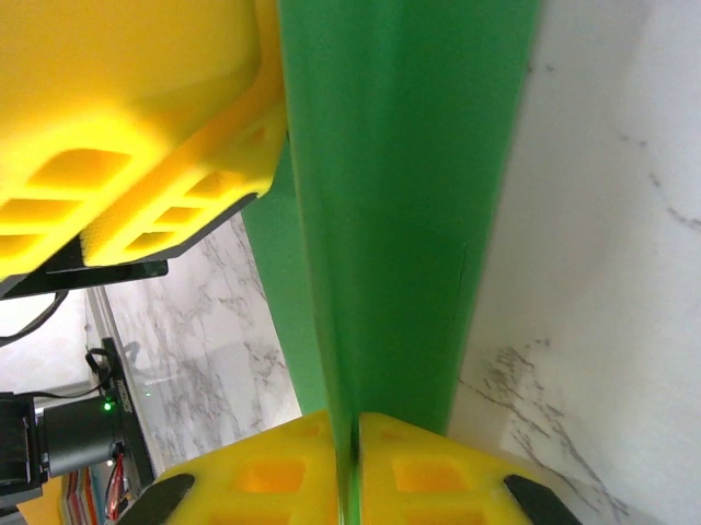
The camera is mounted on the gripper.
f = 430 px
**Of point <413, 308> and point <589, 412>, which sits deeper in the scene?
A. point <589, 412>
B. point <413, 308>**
B.

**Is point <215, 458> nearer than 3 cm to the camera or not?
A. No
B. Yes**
A.

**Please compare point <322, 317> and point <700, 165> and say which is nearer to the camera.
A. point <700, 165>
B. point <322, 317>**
A.

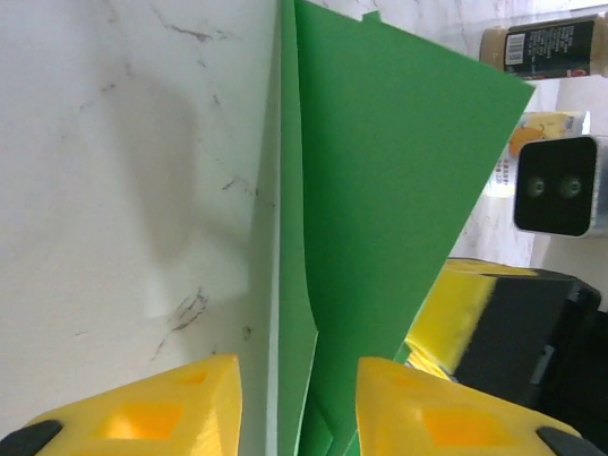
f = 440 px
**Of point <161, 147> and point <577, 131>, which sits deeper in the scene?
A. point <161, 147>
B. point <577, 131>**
B.

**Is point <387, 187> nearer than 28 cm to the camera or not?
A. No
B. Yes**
B.

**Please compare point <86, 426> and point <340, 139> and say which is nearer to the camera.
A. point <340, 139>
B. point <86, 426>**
B.

